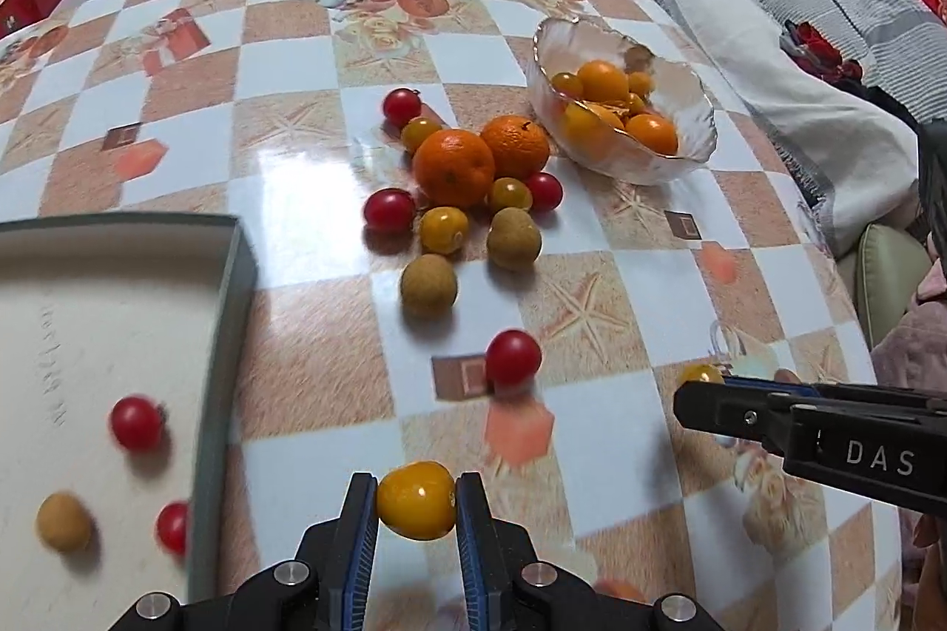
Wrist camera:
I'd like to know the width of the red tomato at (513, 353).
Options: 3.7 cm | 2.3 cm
2.3 cm
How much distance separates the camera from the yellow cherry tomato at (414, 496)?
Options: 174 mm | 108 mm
108 mm
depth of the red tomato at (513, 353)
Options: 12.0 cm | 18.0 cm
18.0 cm
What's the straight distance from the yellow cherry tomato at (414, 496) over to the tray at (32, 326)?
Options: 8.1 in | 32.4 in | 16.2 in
8.1 in
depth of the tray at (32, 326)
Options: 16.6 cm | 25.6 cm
16.6 cm
